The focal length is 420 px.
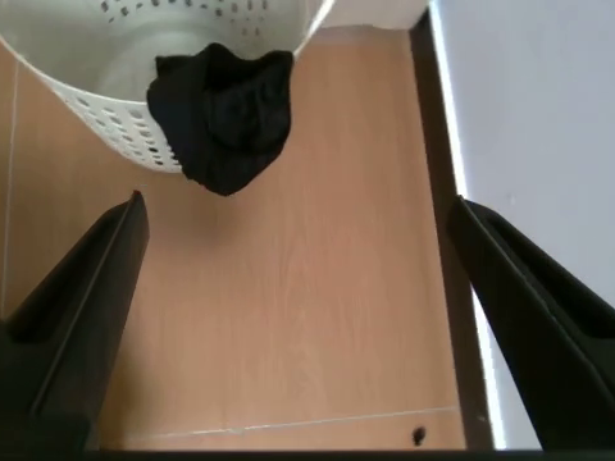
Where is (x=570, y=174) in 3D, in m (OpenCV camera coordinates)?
(0.331, -0.071, 0.563)

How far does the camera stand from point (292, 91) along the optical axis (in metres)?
0.87

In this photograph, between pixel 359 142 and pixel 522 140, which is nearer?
pixel 522 140

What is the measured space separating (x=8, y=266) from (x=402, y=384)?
28.83 inches

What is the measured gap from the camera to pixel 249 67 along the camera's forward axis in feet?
1.63

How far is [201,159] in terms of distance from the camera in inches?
20.28

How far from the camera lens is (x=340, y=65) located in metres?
0.90

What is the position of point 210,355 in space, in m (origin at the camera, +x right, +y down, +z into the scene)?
(-0.169, 0.218, 0.725)

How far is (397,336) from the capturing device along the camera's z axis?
2.595ft

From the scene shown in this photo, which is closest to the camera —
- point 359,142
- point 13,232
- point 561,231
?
point 561,231

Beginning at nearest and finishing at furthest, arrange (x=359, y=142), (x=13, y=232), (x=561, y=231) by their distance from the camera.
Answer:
(x=561, y=231), (x=13, y=232), (x=359, y=142)

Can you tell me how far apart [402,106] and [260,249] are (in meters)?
0.43

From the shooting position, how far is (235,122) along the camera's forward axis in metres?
0.50

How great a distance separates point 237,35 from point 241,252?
1.368ft

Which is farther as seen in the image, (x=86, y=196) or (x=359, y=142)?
(x=359, y=142)

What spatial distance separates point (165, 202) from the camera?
770 millimetres

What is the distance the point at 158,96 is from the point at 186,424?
0.53 metres

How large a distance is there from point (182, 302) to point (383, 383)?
0.39m

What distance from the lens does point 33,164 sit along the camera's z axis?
2.432 feet

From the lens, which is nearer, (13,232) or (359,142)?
(13,232)

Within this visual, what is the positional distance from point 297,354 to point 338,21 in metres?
0.68

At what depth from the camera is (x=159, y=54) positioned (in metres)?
0.82

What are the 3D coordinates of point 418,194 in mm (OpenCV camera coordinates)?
(220, -73, 866)
